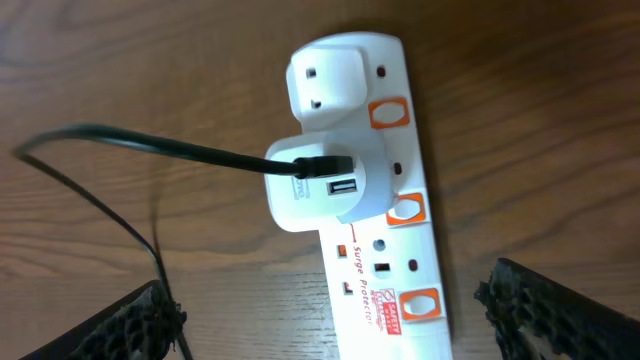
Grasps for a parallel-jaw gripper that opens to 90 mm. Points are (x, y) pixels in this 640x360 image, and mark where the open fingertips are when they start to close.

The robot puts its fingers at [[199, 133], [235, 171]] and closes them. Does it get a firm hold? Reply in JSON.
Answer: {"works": false, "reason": "too_narrow"}

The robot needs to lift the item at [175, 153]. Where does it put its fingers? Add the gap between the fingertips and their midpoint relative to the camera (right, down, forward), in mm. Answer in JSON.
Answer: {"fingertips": [[231, 108], [240, 206]], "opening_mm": 36, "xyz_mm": [-29, -8, 117]}

